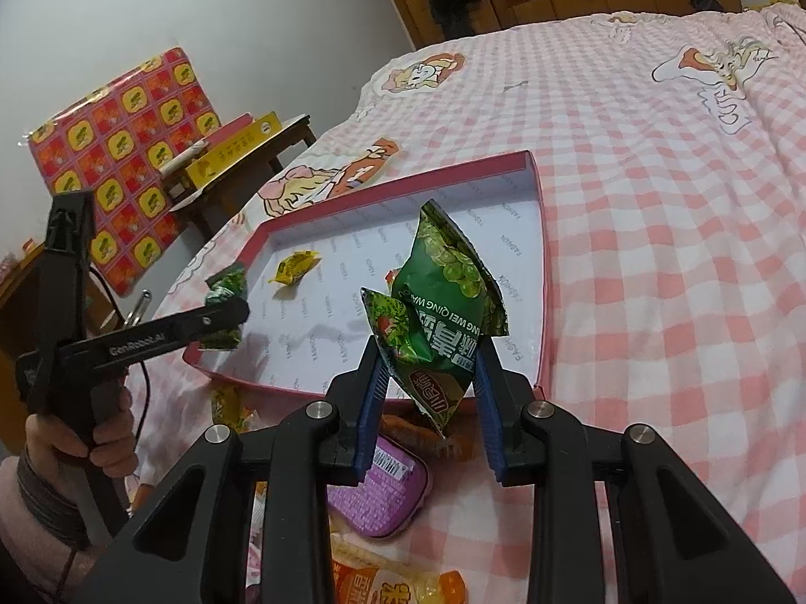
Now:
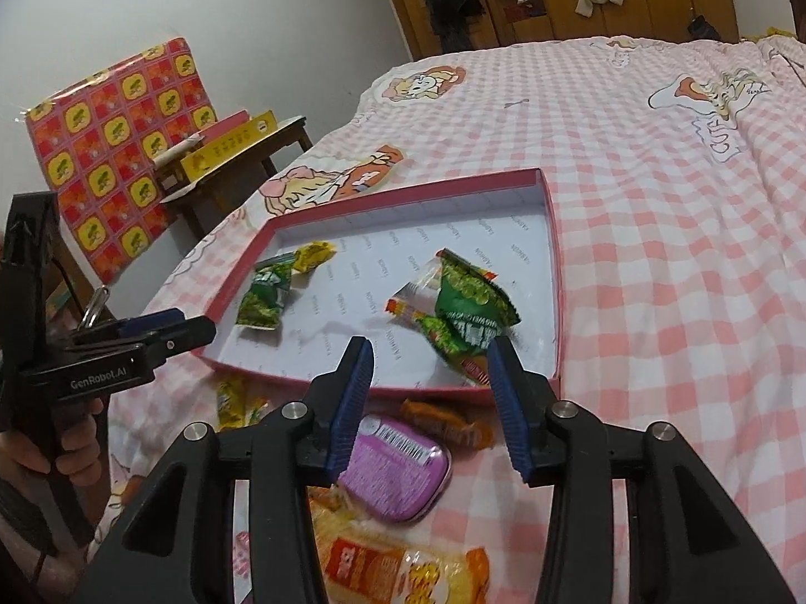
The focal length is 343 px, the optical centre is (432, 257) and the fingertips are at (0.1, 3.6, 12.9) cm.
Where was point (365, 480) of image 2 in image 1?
[343, 494]
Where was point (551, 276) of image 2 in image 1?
[542, 269]
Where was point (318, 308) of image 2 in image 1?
[306, 312]
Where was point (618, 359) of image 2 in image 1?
[617, 362]
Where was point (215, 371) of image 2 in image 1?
[211, 380]
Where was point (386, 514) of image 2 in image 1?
[363, 529]
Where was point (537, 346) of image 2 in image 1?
[528, 348]
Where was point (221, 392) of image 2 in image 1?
[214, 400]
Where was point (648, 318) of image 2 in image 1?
[652, 313]
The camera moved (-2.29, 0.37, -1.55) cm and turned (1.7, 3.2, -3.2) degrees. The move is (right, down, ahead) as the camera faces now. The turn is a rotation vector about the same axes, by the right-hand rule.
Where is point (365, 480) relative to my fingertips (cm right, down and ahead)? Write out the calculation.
Match in image 1: (343, 494)
Lens distortion: too large to triangulate
Depth ≈ 14.0 cm
Right of the camera ≈ -3.3 cm
Down from the camera ≈ 11.0 cm
From the fingertips = (right, down, depth) - fingertips = (-3.3, 11.0, 14.0) - (0.1, 3.6, 12.9) = (-3.4, 7.4, 1.1) cm
Would closing now pinch that exact spot? no
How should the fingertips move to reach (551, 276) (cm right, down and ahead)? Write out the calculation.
Match in image 1: (542, 269)
Lens distortion: small
With the camera's turn undone = (542, 269) rotated by (-1.7, -3.2, 3.2) degrees = (520, 284)
Shift in x = 520 - 551 = -31 px
Pixels from centre = 520 - 432 = 88 px
Depth = (focal length × move right - pixels from centre × move ahead) / shift = (343 × (-2.29) - 88 × (-1.55)) / (-31) = (-785.47 - (-136.4)) / (-31) = -649.07 / (-31) = 20.9 cm
Right of the camera ≈ 7.6 cm
Down from the camera ≈ 1.2 cm
From the fingertips = (right, down, depth) - fingertips = (7.6, 1.2, 20.9) - (0.1, 3.6, 12.9) = (7.5, -2.4, 8.0) cm
Would closing now pinch that exact spot? no
